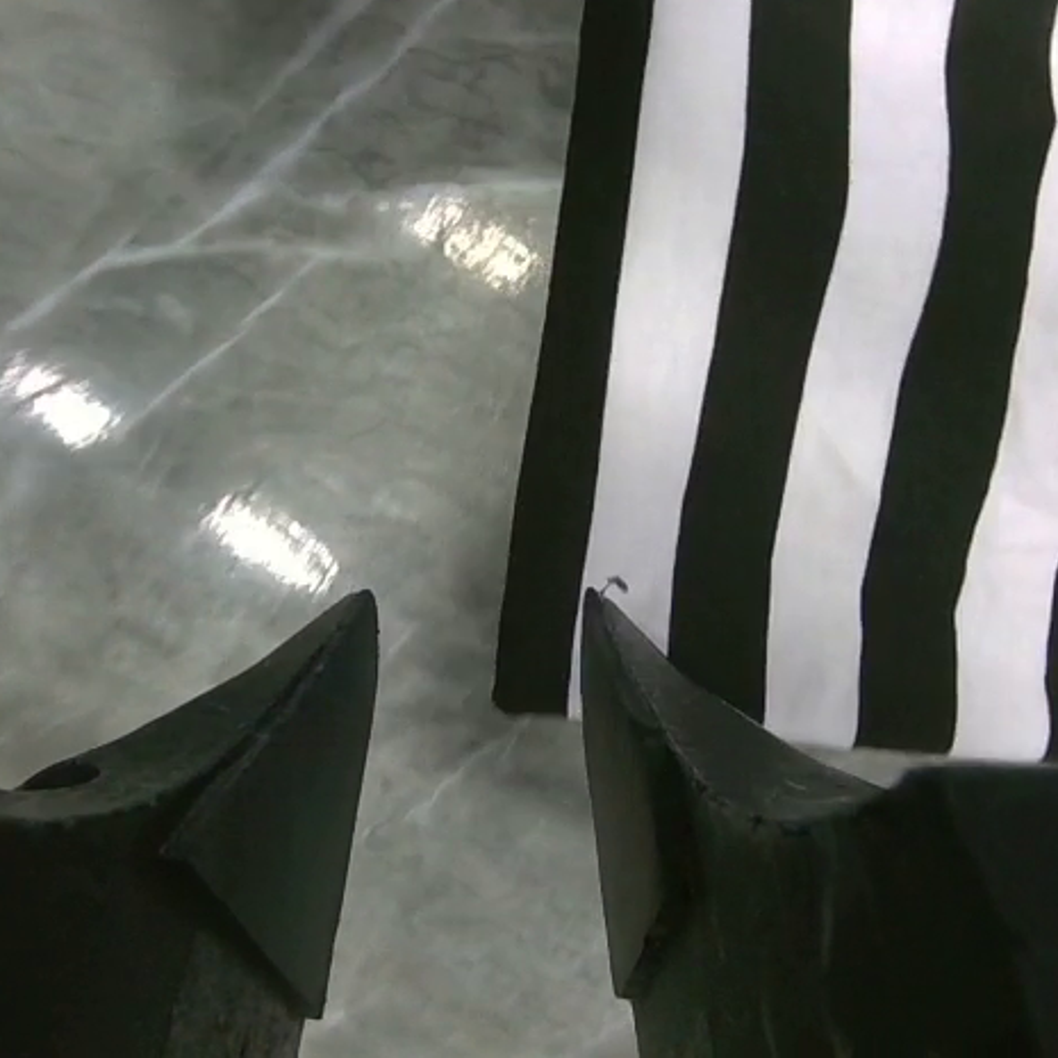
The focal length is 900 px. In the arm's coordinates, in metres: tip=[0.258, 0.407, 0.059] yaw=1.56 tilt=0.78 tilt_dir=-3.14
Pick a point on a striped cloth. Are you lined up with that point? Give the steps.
Striped cloth: at (877, 392)
Going straight down, the gripper lands at: (488, 574)
Offset right in the picture ≈ 0.079 m
Offset up in the picture ≈ 0.039 m
Picture right, in the arm's axes = (cos(yaw), sin(yaw)) = (cos(1.56), sin(1.56)) = (0.011, 1.000)
Picture up, in the arm's axes = (-sin(yaw), cos(yaw)) = (-1.000, 0.011)
Move = offset right · picture right + offset up · picture up = 0.079 · (0.011, 1.000) + 0.039 · (-1.000, 0.011) = (-0.038, 0.079) m
Goal = tip + move = (0.258, 0.407) + (-0.038, 0.079) = (0.220, 0.486) m
Length of the move = √((-0.038)² + 0.079²) = 0.088 m
Lined up (within 0.02 m)? 0.088 ≥ 0.02, so no
